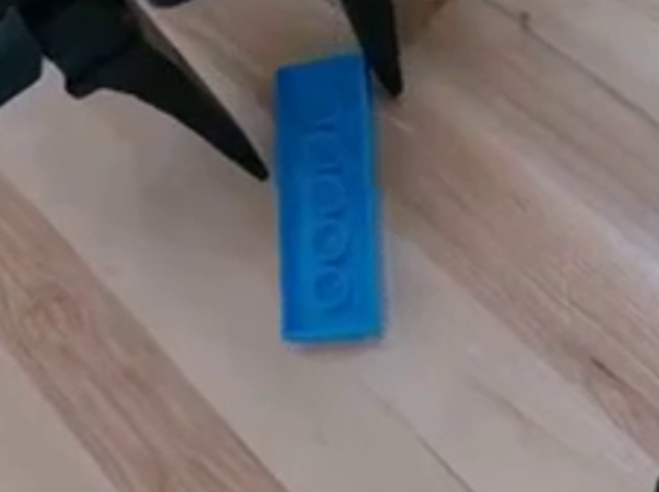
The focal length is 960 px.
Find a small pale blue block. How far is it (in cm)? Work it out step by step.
Location: (326, 115)
Edge pixels: (323, 60), (334, 341)
Size in pixels = √((334 - 323)² + (341 - 60)²) = 281 px
Physical size ≈ 9.7 cm
Depth = focal length × physical size / size in pixels = 960 × 9.7 / 281 = 33.1 cm
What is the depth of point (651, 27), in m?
0.298
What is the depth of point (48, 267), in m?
0.369
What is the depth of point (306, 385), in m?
0.321
